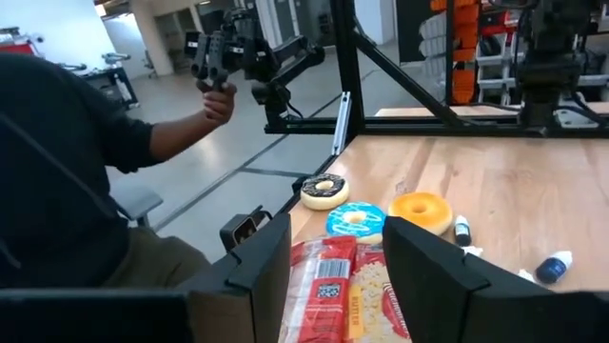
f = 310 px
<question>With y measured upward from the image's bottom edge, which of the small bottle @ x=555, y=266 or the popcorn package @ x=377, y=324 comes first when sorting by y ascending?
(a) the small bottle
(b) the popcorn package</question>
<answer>b</answer>
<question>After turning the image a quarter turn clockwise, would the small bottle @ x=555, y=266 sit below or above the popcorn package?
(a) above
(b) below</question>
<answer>b</answer>
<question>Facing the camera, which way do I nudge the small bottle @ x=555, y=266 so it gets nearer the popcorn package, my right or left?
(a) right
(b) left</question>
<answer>a</answer>
